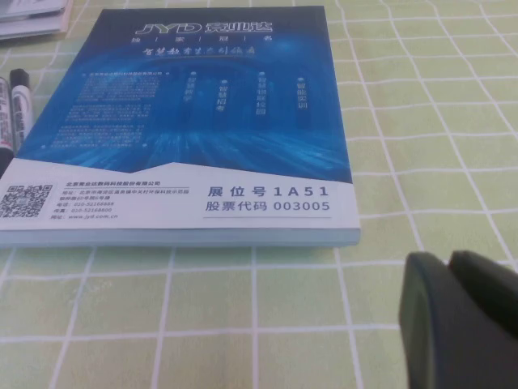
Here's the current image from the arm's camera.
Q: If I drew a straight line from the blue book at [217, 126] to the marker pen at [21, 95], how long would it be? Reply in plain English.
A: Just about 18.3 centimeters.
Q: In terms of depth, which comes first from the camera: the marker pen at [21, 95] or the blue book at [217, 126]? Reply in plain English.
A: The blue book, I think.
